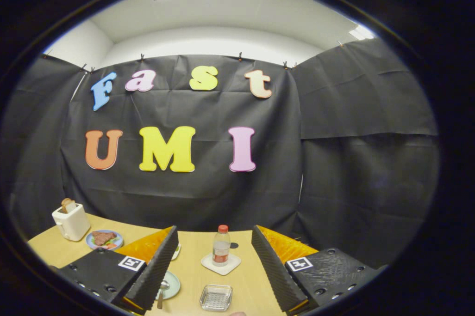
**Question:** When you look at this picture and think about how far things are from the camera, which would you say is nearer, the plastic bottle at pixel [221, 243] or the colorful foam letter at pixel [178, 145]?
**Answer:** the plastic bottle

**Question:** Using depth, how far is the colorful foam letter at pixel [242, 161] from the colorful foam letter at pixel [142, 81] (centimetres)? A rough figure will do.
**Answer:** 92 cm

